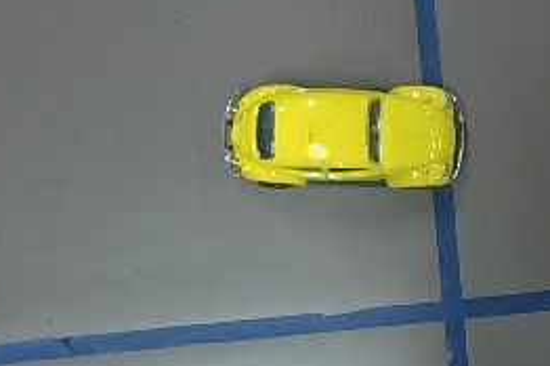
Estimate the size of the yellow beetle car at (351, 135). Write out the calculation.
Physical size ~ 11.4 cm
Edges: (225, 135), (464, 135)
Apparent size = 464 - 225 = 239 px
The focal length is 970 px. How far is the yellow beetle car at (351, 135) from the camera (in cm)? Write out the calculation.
Depth = focal length * physical size / apparent size = 970 * 11.4 / 239 = 46.3 cm
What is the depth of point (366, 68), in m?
0.476
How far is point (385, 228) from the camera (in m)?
0.479
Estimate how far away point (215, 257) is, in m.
0.480
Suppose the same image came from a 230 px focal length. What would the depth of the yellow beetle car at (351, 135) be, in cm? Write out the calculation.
Depth = focal length * physical size / apparent size = 230 * 11.4 / 239 = 11.0 cm
